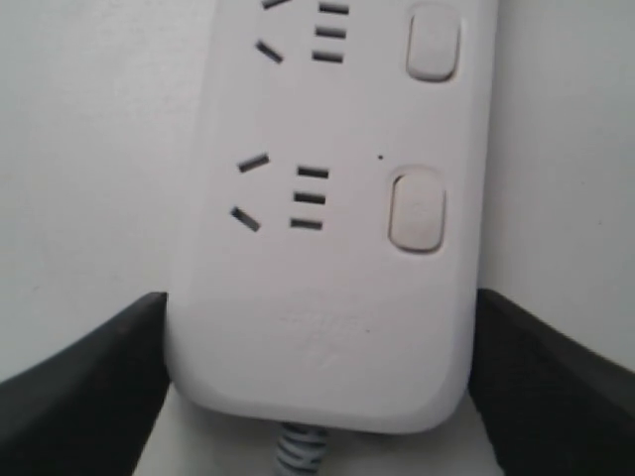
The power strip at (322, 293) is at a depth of 4 inches.
